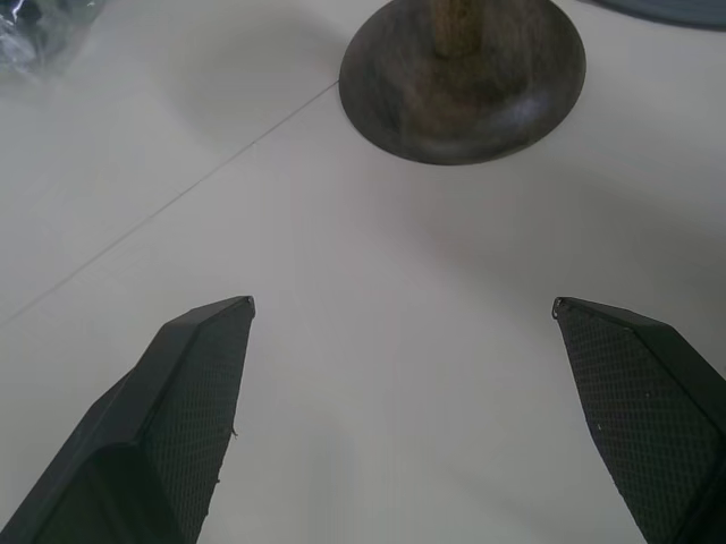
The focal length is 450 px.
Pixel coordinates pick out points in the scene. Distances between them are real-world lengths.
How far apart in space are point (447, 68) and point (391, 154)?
5.8cm

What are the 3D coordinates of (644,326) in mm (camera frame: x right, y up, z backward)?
(48, -9, -76)

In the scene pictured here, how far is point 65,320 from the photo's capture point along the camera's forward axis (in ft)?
0.890

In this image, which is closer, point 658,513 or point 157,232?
point 658,513

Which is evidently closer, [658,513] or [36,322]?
[658,513]

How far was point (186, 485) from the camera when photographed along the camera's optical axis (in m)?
0.067

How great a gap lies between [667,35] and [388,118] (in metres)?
0.168

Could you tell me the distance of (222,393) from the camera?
8.1cm

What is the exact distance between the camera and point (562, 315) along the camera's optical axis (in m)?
0.101

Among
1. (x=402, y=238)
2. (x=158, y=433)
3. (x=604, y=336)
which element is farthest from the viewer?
(x=402, y=238)

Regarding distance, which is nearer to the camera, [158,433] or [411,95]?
[158,433]

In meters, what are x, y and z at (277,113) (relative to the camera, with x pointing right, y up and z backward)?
(-0.056, 0.106, -0.294)

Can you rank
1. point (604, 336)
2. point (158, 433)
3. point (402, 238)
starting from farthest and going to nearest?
point (402, 238), point (604, 336), point (158, 433)

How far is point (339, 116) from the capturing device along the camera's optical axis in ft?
0.925

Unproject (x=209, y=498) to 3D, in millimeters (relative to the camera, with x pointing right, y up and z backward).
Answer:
(-26, -38, -75)

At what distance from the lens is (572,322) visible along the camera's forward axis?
0.315ft

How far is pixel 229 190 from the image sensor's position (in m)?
0.277

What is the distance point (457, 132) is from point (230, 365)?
203 millimetres

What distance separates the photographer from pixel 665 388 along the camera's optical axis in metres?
0.067

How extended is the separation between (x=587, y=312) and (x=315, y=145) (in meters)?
0.219

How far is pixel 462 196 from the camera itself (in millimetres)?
242

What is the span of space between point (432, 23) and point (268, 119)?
0.386ft

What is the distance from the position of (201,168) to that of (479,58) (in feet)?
0.603
